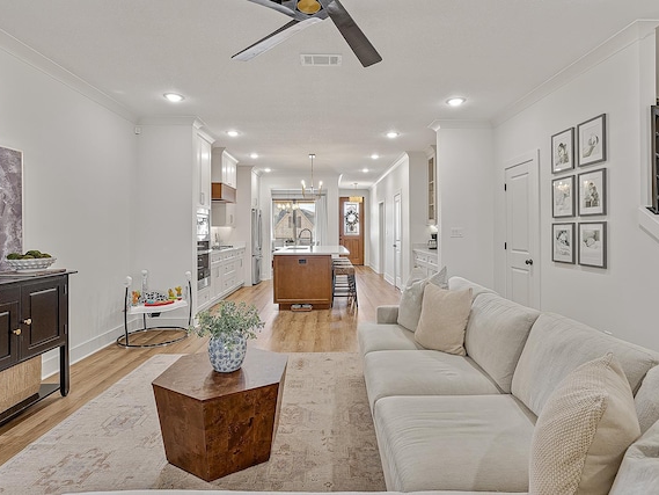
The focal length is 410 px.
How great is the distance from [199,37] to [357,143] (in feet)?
12.5

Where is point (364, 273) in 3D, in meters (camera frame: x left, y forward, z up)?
(-0.96, 11.53, -0.71)

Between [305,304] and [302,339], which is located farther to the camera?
[305,304]

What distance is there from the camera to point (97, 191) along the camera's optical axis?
4.19 m

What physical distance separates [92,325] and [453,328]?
3.51m

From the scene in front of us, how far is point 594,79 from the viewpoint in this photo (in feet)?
11.3

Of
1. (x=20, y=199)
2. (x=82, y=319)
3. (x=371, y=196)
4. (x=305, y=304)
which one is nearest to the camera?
(x=20, y=199)

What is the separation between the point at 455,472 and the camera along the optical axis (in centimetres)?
130

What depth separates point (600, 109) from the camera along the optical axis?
3.39 meters

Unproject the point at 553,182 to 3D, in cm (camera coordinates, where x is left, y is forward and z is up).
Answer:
(-219, 412, 64)

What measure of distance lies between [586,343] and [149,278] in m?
4.70

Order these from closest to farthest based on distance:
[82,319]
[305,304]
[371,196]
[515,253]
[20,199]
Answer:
[20,199] → [82,319] → [515,253] → [305,304] → [371,196]

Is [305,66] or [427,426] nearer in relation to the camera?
[427,426]

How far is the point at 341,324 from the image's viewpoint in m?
5.39

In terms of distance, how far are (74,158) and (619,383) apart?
429cm

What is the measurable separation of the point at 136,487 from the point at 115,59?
3164 mm

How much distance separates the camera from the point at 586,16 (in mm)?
2819

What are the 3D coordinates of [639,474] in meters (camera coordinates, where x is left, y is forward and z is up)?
(-0.61, 0.82, -0.44)

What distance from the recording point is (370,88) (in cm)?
410

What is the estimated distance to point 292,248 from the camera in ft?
23.8

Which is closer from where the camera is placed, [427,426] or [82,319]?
[427,426]

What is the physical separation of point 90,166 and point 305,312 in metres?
3.37

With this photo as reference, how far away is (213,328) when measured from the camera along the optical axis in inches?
83.1
